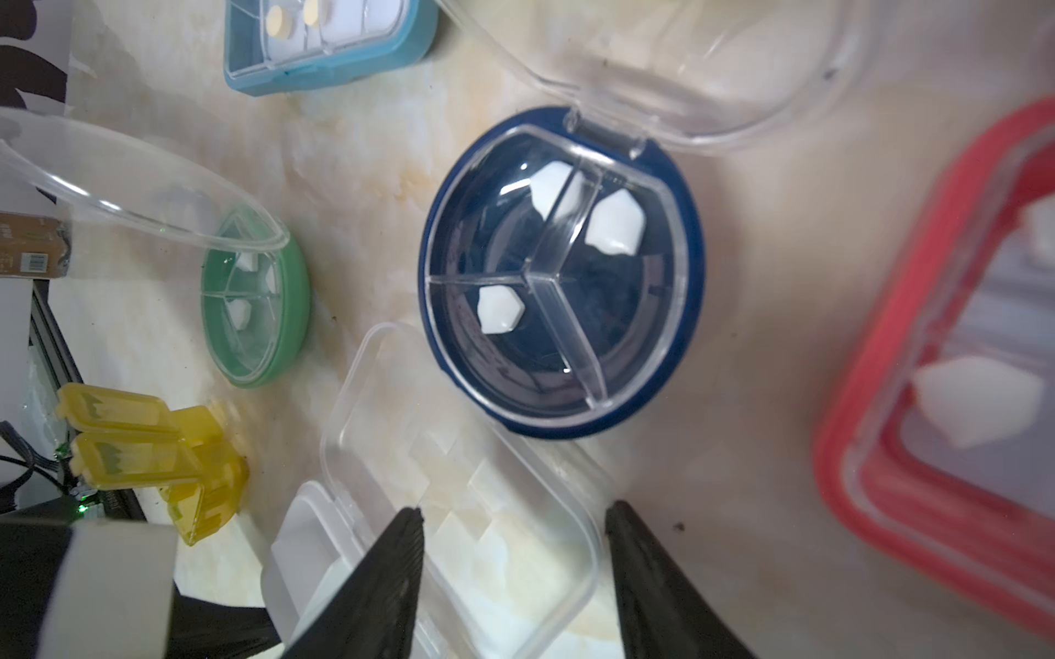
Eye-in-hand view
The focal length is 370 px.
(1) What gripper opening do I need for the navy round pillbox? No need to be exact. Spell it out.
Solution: seven centimetres
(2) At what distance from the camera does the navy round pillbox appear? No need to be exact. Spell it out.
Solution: ten centimetres
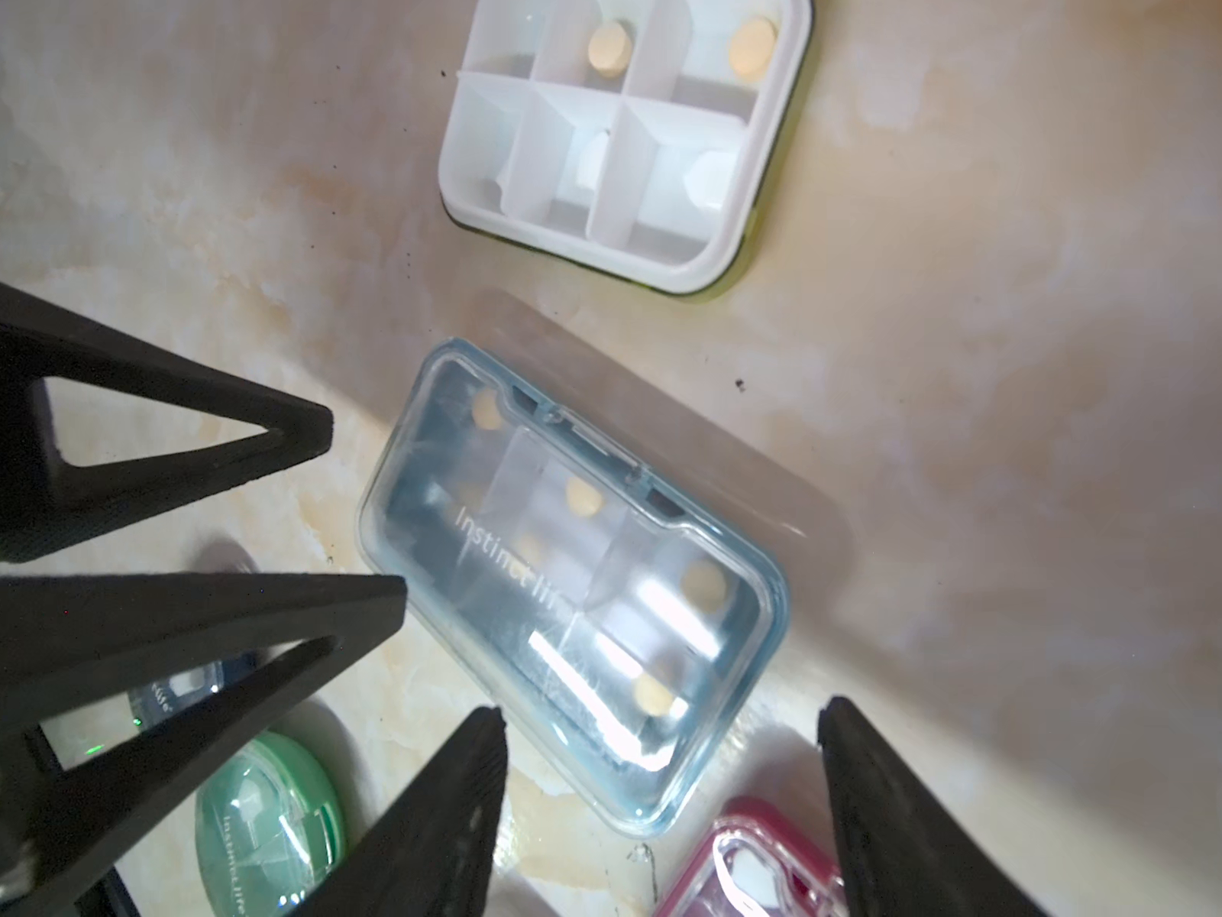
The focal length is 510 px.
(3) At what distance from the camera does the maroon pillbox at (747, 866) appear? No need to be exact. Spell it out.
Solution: eleven centimetres
